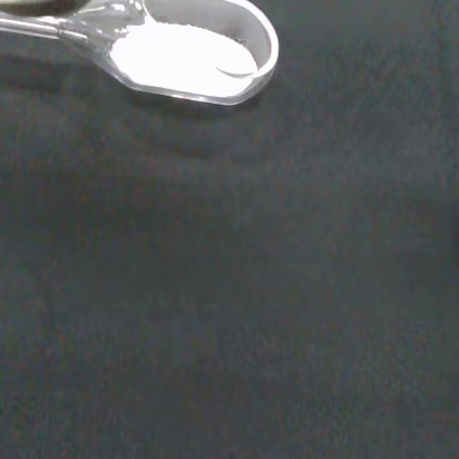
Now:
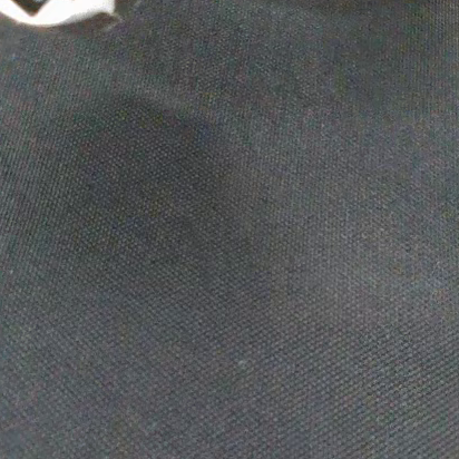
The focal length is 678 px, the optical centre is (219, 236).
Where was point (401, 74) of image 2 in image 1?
[296, 203]
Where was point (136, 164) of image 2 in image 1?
[123, 275]
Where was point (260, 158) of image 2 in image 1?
[203, 267]
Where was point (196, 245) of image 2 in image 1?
[163, 329]
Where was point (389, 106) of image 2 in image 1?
[288, 226]
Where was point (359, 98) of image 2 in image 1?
[268, 222]
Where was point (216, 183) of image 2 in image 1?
[175, 286]
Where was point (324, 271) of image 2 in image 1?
[244, 342]
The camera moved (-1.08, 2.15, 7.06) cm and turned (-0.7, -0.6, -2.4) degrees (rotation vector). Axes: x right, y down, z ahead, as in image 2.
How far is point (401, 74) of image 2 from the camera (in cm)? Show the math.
Match in image 1: (296, 203)
Lens distortion: small
Corrected for the turn = (296, 203) rotated by (0.7, 0.6, 2.4) degrees = (305, 198)
Shift in y = 198 - 74 = 124 px
Pixels from centre = 198 - 236 = -38 px
Depth = (focal length * move down - pixels from centre * move ahead) / shift = (678 * 2.15 - (-38) * 7.06) / 124 = (1457.7 - (-268.28)) / 124 = 1725.98 / 124 = 13.9 cm
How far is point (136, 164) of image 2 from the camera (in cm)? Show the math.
Match in image 1: (123, 275)
Lens distortion: small
Corrected for the turn = (123, 275) rotated by (0.7, 0.6, 2.4) degrees = (129, 263)
Shift in y = 263 - 164 = 99 px
Pixels from centre = 263 - 236 = 27 px
Depth = (focal length * move down - pixels from centre * move ahead) / shift = (678 * 2.15 - 27 * 7.06) / 99 = (1457.7 - 190.62) / 99 = 1267.08 / 99 = 12.8 cm
